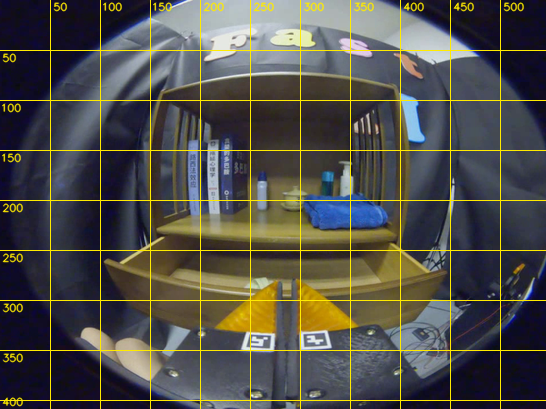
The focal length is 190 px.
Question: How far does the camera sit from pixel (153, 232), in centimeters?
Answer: 35.6cm.

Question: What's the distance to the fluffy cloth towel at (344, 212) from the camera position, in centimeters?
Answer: 36.7cm.

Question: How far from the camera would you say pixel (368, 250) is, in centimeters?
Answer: 40.9cm.

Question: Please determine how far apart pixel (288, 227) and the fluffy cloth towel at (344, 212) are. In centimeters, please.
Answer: 12.6cm.

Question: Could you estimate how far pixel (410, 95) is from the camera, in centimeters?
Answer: 58.5cm.

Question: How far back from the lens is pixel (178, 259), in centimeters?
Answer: 40.2cm.

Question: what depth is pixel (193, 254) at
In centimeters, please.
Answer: 47.9cm.

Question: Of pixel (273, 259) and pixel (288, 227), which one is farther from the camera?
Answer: Pixel (273, 259).

